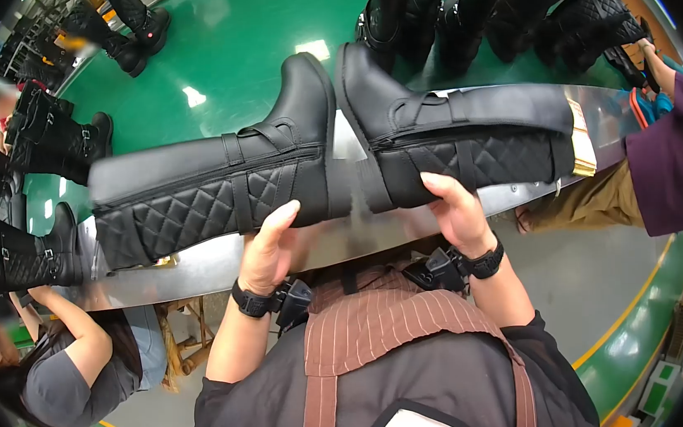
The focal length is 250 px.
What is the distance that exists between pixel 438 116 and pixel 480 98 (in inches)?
2.14

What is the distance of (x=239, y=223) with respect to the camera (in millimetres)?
237

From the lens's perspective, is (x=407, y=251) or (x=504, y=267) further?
(x=407, y=251)

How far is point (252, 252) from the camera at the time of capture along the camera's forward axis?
0.822 ft

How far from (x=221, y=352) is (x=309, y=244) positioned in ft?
0.829

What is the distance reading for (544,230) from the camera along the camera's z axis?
2.911 feet

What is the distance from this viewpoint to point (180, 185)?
0.214 m

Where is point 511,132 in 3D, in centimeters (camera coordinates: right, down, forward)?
(18.1, -8.7, 21.5)

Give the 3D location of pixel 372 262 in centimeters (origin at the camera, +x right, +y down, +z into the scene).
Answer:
(5.3, 8.5, 43.3)

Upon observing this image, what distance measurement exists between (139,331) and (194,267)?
18.31 inches

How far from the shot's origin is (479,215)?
0.787ft

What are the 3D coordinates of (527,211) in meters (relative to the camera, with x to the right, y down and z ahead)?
(0.927, -0.015, 1.014)

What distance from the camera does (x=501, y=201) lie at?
375mm

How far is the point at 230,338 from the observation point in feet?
0.920

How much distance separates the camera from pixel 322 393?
0.534 ft

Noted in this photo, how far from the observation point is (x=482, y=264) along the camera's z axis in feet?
0.864

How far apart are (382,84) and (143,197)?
27.2 cm

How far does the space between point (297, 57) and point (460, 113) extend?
190 mm

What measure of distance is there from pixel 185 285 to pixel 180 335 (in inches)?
40.34
